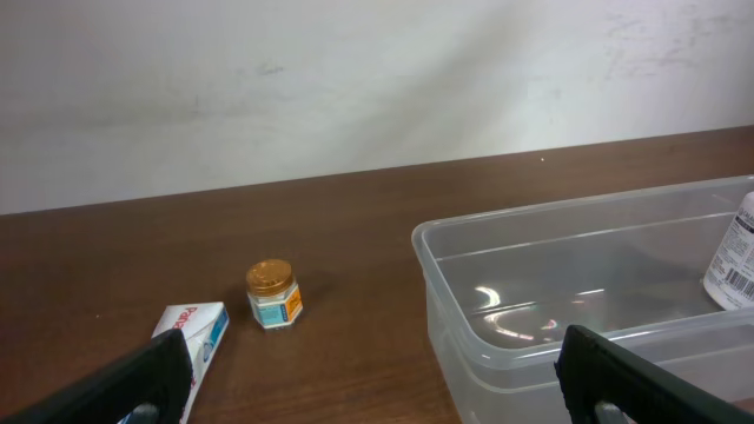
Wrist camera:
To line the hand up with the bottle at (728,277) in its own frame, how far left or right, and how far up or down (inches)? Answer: right 11.7 inches / down 4.6 inches
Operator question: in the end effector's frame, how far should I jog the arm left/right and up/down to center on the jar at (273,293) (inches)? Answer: left 3.4 inches / down 5.0 inches
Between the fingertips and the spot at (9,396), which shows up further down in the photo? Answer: the spot at (9,396)
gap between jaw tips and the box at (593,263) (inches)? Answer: approx. 11.8 inches
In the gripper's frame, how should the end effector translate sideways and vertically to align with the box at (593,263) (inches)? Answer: right 7.3 inches / down 4.4 inches
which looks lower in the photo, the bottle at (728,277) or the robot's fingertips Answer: the robot's fingertips
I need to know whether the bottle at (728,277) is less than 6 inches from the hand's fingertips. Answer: no
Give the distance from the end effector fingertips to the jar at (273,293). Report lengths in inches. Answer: approx. 9.5 inches
